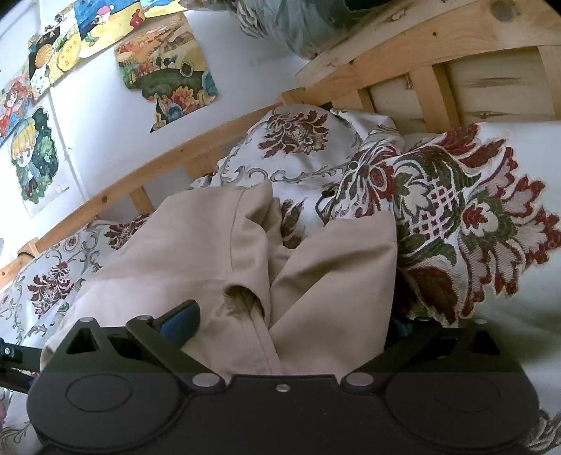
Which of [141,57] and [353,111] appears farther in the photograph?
[141,57]

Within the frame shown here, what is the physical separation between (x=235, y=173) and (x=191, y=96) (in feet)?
1.332

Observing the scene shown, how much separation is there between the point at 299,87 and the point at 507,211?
2.549 feet

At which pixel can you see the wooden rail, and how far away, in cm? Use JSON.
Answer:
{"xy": [147, 172], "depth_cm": 67.3}

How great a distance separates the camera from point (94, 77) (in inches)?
22.51

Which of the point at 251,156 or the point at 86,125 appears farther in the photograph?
the point at 86,125

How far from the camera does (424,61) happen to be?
0.227 metres

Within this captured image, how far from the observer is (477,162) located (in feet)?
0.356

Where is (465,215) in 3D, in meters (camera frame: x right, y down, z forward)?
(0.087, -0.012, 0.104)

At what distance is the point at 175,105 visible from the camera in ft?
2.247

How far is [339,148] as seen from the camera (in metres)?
0.423

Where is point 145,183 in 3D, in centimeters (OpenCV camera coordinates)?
(-41.0, -17.1, 68.3)

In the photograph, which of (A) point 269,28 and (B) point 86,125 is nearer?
(A) point 269,28

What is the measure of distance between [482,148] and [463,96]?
0.203 metres

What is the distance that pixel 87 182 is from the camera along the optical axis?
0.685 metres

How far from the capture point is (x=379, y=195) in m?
0.158

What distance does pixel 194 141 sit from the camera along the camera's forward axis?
67.5 cm

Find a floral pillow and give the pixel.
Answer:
[455,224]

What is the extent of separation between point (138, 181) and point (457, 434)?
822mm
